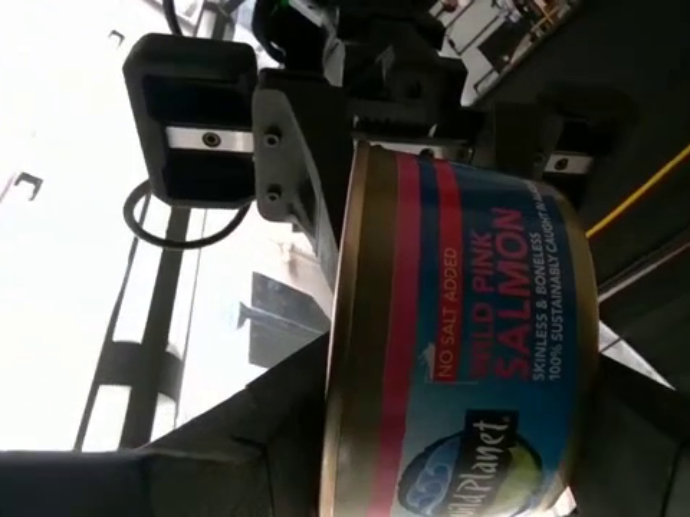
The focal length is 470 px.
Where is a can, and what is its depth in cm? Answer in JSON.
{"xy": [466, 336], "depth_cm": 7.5}
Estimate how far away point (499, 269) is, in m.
0.080
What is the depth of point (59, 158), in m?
1.947
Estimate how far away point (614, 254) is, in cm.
176.3
